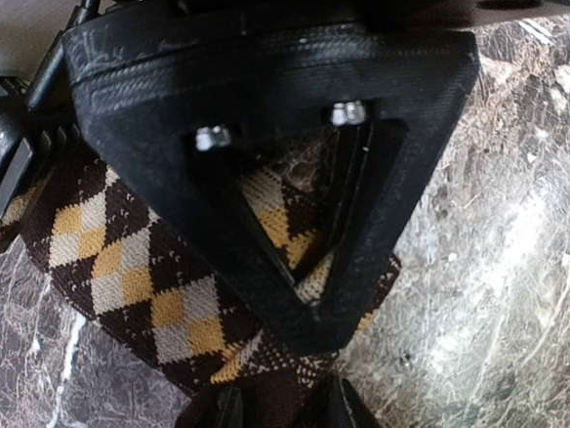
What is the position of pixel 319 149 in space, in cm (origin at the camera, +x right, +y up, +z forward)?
(1.2, 2.1, 11.1)

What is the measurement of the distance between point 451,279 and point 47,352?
17.2 cm

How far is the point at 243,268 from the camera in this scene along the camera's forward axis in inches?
2.58

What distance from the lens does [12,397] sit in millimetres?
123

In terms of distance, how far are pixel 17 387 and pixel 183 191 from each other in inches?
6.89

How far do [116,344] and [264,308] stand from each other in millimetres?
80

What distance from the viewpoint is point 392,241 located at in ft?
0.235

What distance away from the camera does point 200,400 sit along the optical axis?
0.334ft

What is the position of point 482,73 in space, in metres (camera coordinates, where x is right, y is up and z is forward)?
(0.074, 0.053, 0.103)

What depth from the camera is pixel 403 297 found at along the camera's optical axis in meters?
0.098

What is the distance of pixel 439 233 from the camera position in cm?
9.8

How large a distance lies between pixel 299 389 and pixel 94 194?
10.7cm

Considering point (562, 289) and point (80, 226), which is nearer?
point (562, 289)

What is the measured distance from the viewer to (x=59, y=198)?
12.2 cm

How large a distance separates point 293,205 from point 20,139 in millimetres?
79

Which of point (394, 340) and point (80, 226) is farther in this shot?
point (80, 226)

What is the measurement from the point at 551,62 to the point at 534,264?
0.275 ft

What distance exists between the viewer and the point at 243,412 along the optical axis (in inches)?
3.73

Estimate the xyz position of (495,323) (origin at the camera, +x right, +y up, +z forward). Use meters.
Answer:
(0.068, -0.035, 0.090)

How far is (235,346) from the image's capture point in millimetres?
103

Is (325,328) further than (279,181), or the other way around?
(279,181)
